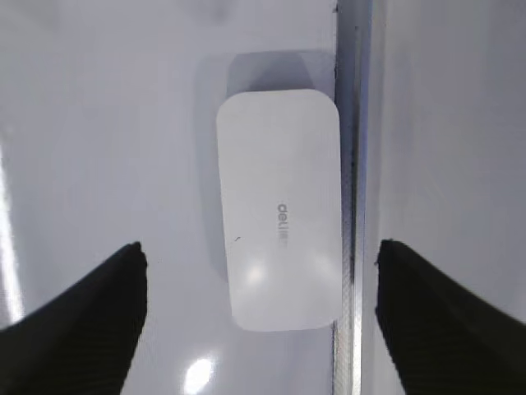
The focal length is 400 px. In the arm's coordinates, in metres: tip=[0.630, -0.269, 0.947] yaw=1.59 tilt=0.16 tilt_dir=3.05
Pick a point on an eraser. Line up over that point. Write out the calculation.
Eraser: pixel (279, 210)
Going straight down, the gripper lands at: (254, 181)
Gap right in the image: about 0.014 m
Gap up in the image: about -0.016 m
Image right, in the arm's axes = (cos(yaw), sin(yaw)) = (cos(1.59), sin(1.59)) = (-0.019, 1.000)
Image up, in the arm's axes = (-sin(yaw), cos(yaw)) = (-1.000, -0.019)
Move = gap right * image right + gap up * image up = 0.014 * (-0.019, 1.000) + (-0.016) * (-1.000, -0.019) = (0.016, 0.014) m
New position = tip + move = (0.630, -0.269) + (0.016, 0.014) = (0.646, -0.255) m
Distance to move = sqrt(0.016^2 + 0.014^2) = 0.021 m
Lined up already (within 0.02 m)? 0.021 >= 0.02, so no
